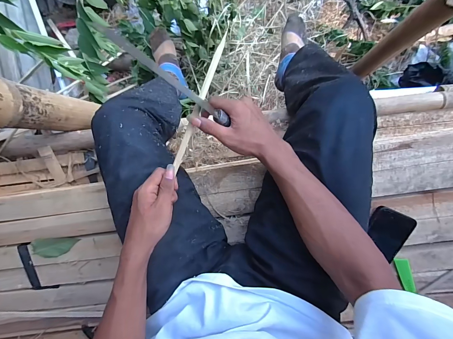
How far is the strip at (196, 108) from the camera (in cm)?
36.4
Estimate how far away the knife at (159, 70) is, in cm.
31.0
